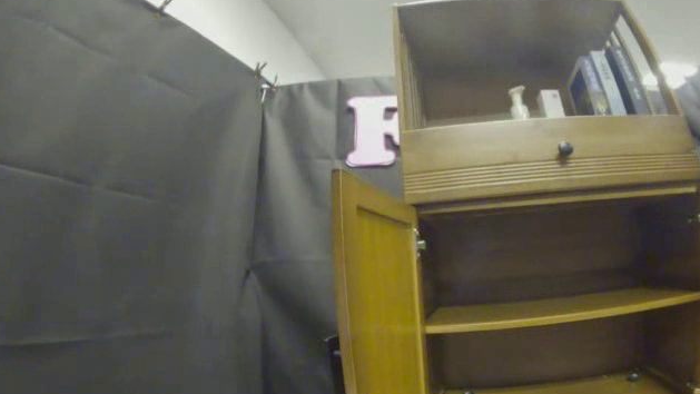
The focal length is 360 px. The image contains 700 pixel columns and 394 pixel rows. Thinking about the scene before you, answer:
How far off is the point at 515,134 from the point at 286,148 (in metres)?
0.993

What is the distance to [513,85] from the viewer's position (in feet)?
3.372

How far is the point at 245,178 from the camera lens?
4.283 feet

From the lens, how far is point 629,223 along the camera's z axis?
2.491ft

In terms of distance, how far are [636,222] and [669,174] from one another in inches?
14.93

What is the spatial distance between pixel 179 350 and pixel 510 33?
4.543 ft

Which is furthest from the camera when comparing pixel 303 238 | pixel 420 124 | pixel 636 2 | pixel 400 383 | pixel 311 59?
pixel 311 59

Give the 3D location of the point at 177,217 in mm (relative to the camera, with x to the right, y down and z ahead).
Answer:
(-524, 58, 986)

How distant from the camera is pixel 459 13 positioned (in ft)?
2.767

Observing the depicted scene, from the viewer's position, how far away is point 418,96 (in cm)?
96.5

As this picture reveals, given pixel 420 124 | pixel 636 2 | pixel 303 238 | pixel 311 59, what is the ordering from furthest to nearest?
pixel 311 59, pixel 636 2, pixel 303 238, pixel 420 124

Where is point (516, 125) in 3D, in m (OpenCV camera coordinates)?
(0.306, -0.160, 0.604)

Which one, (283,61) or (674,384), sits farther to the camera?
(283,61)

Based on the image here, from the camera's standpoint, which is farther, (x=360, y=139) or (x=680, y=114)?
(x=360, y=139)

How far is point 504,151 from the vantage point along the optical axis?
597 millimetres

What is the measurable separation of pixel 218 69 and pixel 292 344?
4.032 feet

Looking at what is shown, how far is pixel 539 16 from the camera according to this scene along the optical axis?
779mm

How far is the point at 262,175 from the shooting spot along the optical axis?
137.2 centimetres

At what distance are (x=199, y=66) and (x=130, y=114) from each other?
0.435 meters

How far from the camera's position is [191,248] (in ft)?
3.274

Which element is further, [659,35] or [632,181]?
[659,35]

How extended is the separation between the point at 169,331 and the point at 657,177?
3.960 feet

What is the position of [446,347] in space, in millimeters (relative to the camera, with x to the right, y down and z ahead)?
(248, 458, 845)
